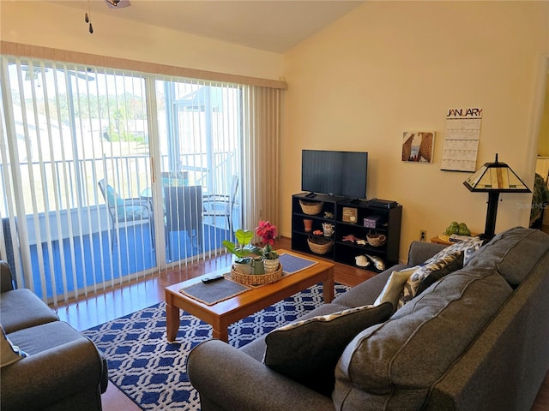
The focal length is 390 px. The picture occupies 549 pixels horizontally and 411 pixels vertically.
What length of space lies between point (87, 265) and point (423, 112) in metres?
3.51

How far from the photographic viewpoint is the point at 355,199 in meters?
4.32

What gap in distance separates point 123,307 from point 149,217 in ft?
3.19

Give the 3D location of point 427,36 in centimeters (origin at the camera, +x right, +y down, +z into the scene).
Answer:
(149, -164, 375)

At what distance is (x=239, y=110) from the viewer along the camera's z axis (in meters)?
4.54

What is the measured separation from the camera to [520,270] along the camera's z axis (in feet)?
5.62

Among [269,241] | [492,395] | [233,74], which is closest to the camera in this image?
[492,395]

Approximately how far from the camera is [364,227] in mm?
4109

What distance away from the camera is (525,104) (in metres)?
3.32

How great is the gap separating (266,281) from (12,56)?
241 cm

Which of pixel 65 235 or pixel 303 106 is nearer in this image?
pixel 65 235

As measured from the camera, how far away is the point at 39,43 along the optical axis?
2.89 metres

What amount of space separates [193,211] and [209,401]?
2.82m

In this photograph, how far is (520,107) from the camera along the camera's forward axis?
3.35m

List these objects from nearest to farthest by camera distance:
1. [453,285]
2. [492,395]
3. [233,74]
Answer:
[492,395] < [453,285] < [233,74]

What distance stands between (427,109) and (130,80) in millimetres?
2850

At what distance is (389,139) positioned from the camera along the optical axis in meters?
4.16

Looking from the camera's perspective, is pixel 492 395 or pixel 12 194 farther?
pixel 12 194

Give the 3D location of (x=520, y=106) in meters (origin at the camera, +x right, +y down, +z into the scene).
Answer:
(2.13, -0.86, 3.35)

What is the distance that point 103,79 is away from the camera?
326 centimetres

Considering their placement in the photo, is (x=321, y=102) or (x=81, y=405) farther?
(x=321, y=102)

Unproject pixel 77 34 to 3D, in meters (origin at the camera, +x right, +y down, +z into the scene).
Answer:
(-1.57, -1.37, 3.08)

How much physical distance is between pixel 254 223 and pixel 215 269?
0.97 meters
